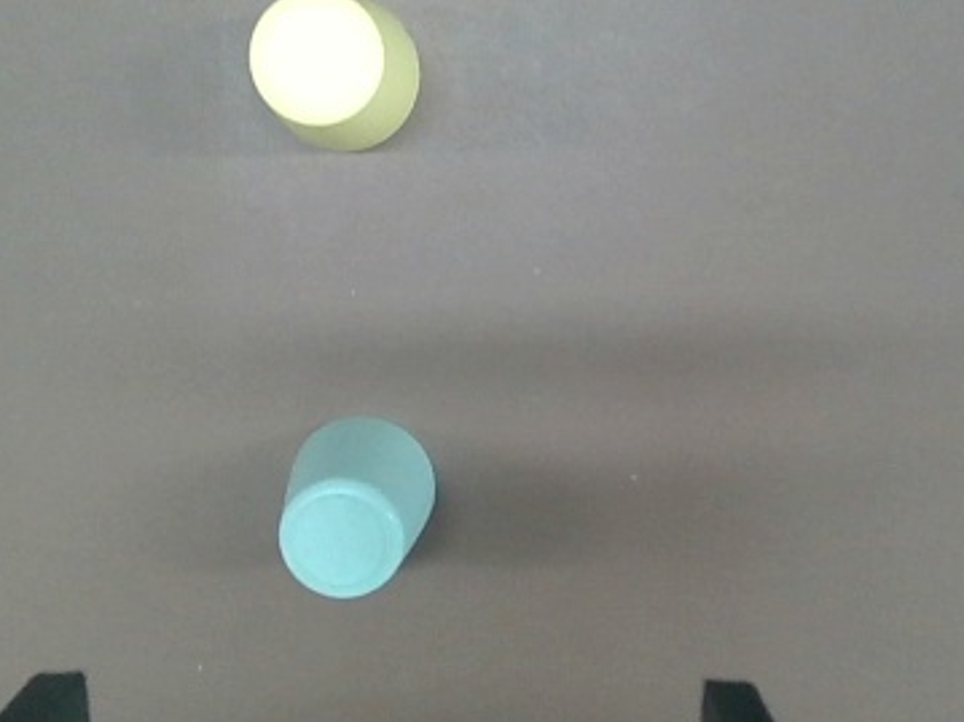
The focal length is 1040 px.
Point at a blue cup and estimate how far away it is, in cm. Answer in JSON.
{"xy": [363, 484], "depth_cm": 46.4}
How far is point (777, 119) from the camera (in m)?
0.513
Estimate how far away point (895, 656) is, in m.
0.553
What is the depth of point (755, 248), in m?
0.523
